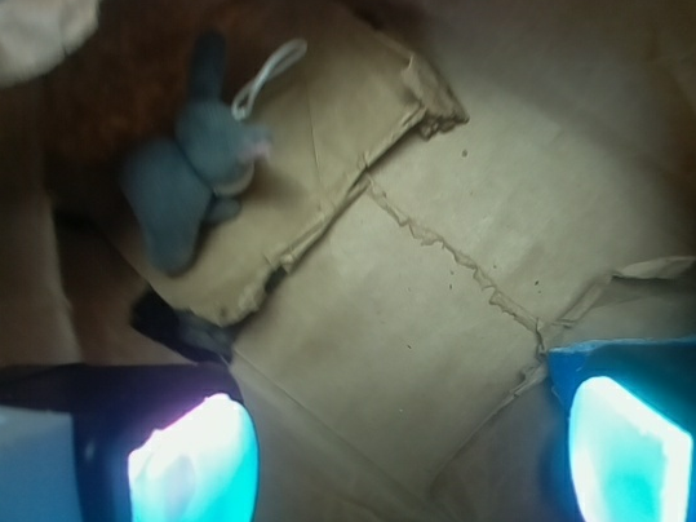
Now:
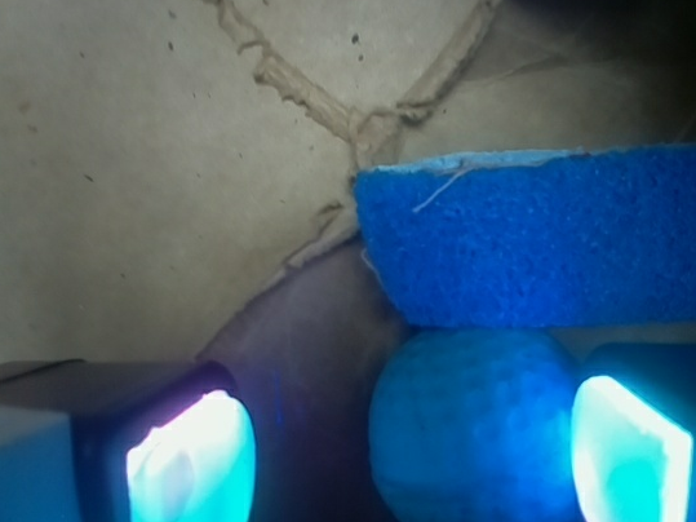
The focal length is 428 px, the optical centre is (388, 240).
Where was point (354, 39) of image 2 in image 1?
[536, 283]
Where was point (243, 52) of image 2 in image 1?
[484, 290]
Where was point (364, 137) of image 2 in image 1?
[546, 334]
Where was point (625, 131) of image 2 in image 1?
[675, 328]
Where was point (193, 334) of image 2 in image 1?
[454, 426]
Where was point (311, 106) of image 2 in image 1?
[517, 316]
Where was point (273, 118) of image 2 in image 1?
[497, 320]
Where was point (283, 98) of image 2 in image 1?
[503, 311]
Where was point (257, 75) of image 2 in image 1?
[491, 301]
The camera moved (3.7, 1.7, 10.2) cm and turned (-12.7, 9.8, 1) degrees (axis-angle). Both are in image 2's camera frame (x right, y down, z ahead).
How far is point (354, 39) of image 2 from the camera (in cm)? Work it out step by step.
Match in image 1: (536, 283)
Lens distortion: small
Without the rotation = (536, 283) rotated by (12.7, -9.8, -1) degrees = (458, 186)
Shift in y = 186 - 39 = 147 px
Pixels from centre = 186 - 240 = -54 px
Depth = (focal length × move down - pixels from centre × move ahead) / shift = (428 × 1.7 - (-54) × 10.2) / 147 = (727.6 - (-550.8)) / 147 = 1278.4 / 147 = 8.7 cm
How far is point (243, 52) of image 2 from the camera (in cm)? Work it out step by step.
Match in image 1: (484, 290)
Lens distortion: small
Without the rotation = (484, 290) rotated by (12.7, -9.8, -1) degrees = (409, 193)
Shift in x = 409 - 243 = 166 px
Pixels from centre = 409 - 388 = 21 px
Depth = (focal length × move right - pixels from centre × move ahead) / shift = (428 × 3.7 - 21 × 10.2) / 166 = (1583.6 - 214.2) / 166 = 1369.4 / 166 = 8.2 cm
